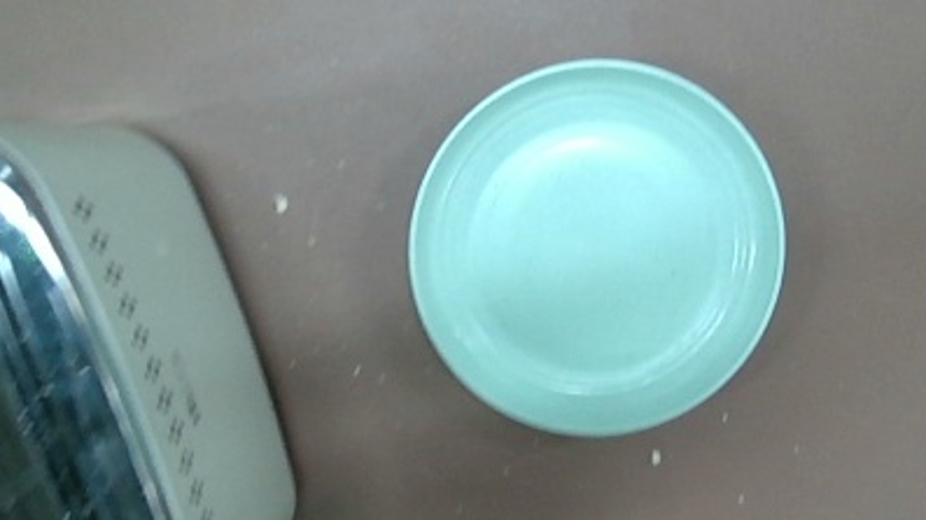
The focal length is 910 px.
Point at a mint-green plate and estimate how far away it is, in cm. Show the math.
Pixel: (600, 218)
Edge pixels: (411, 248), (784, 248)
Size in the image = 784 - 411 = 373 px
Real size ≈ 19.8 cm
Depth = focal length · real size / size in the image = 910 · 19.8 / 373 = 48.3 cm
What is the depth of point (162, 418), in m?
0.349
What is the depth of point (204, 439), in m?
0.382
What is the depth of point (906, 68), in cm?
49.2
